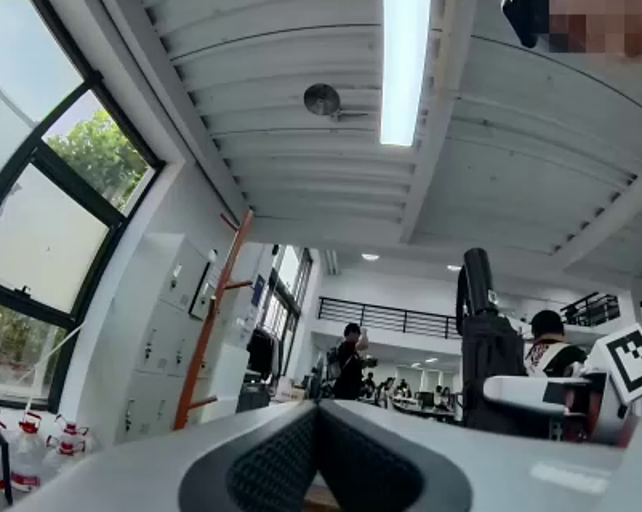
### Compute the depth of the point at (401,364) in camera coordinates.
462cm

### The point at pixel (212,314) or the point at (301,186), which one's closer?
the point at pixel (212,314)

### The point at (168,180) — depth?
181cm

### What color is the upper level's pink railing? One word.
Black

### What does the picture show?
A low, wide-angle view from a gripper looking up into a bright indoor workspace with people, lockers and large windows.

### nearer the camera? the point at (434,240) or the point at (293,93)
the point at (293,93)

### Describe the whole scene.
Dark textured gripper fingers sit at the bottom of the view, in front of a white-walled room with a long ceiling light. Large dark-framed windows, pale lockers and a leaning orange-brown wooden stand are on the left. People are in the background beneath an upper level with a black railing, and a black-and-white marker is at the right edge.

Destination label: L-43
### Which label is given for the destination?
L-43

